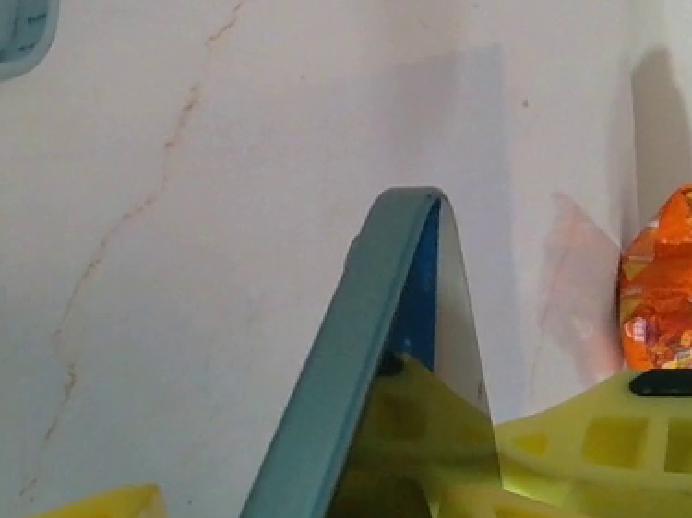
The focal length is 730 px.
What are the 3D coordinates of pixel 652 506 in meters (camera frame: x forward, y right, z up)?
(0.131, 0.053, -0.043)

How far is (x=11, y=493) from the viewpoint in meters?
0.117

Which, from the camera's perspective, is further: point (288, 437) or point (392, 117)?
point (392, 117)

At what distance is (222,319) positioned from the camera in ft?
0.534

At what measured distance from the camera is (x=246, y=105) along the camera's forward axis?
0.171 m

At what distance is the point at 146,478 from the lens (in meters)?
0.143

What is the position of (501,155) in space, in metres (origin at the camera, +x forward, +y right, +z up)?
(0.322, 0.067, 0.045)

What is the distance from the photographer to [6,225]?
116mm

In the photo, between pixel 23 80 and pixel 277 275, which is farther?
pixel 277 275

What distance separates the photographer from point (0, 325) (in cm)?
11.5

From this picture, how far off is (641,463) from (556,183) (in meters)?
0.282

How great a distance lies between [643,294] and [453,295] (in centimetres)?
44.0

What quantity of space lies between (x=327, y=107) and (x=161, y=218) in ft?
0.238

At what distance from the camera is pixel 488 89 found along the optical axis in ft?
1.016

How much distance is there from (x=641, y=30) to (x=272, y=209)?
53.9 centimetres

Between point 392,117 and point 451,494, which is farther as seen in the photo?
point 392,117

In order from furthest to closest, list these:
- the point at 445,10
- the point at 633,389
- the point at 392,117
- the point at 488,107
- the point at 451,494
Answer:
the point at 488,107
the point at 445,10
the point at 392,117
the point at 633,389
the point at 451,494

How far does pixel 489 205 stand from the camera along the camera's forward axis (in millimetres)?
311

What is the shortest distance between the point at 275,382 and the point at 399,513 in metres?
0.099

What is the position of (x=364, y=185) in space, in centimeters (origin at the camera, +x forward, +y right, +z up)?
(21.9, 0.5, 2.2)

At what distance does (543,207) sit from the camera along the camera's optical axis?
0.375 m

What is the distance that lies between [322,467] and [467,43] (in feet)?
0.836

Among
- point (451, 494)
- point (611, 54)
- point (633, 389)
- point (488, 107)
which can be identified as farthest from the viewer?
point (611, 54)
